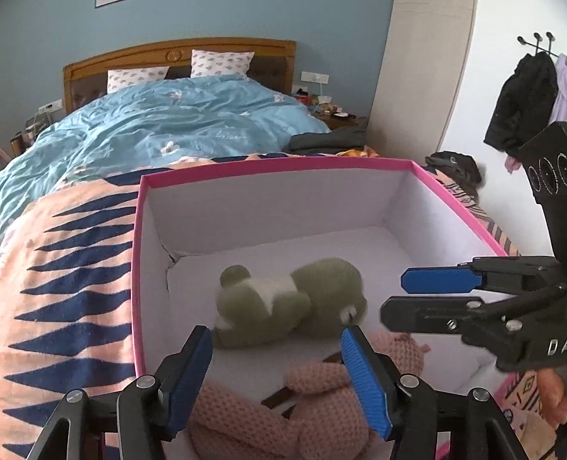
1. I want the depth gap: how far behind the spot at pixel x=464, y=360 is the spot at pixel x=366, y=189?
[a] 9 centimetres
[b] 4 centimetres
a
2. Any idea how far the spot at pixel x=304, y=68 is from the spot at pixel x=66, y=301?
[a] 47 centimetres
[b] 100 centimetres
[c] 215 centimetres
c
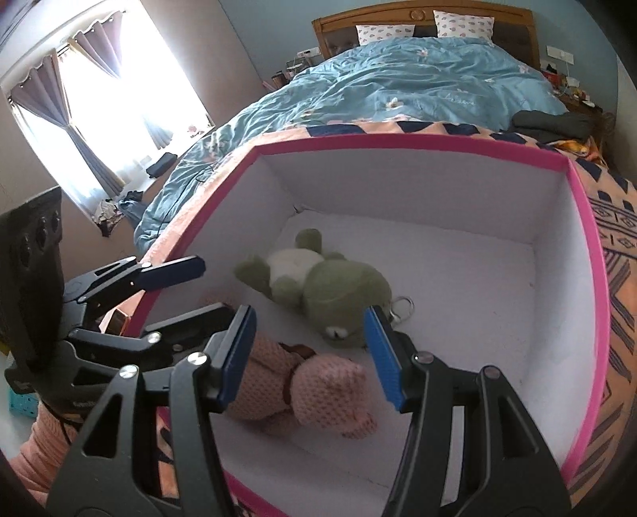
3. I want the depth gap: how far behind the spot at pixel x=464, y=256 is the spot at pixel x=246, y=88?
[a] 193 centimetres
[b] 390 centimetres
a
4. Any idea how far the spot at pixel x=478, y=266 is from the spot at pixel x=246, y=88?
[a] 186 centimetres
[b] 272 centimetres
b
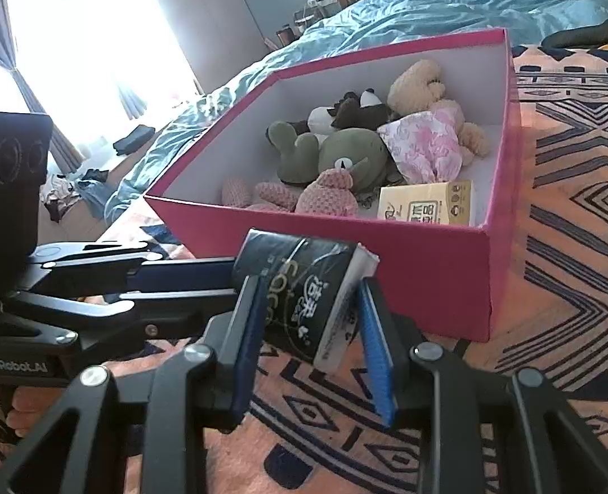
5. I want the depth gap: how far behind the spot at pixel x=213, y=431 is the spot at pixel x=521, y=120?
[a] 12 centimetres
[b] 7 centimetres
b
6. Any idea how far the spot at pixel x=90, y=179 is from the spot at pixel x=521, y=120?
[a] 53 centimetres
[b] 228 centimetres
[c] 25 centimetres
[d] 110 centimetres
b
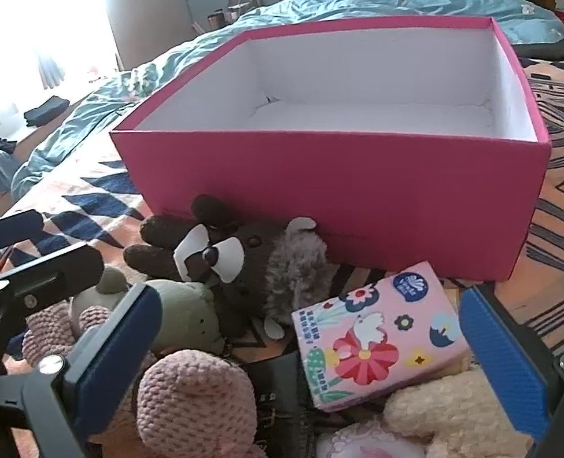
7. I want the depth gap: how far behind the spot at pixel x=343, y=335 is the spot at pixel x=153, y=158?
[a] 9 centimetres
[b] 3 centimetres
[c] 5 centimetres
a
8. Any idea how far the spot at pixel x=552, y=240 is from the spot at pixel x=201, y=224?
[a] 26 centimetres
[b] 17 centimetres
a
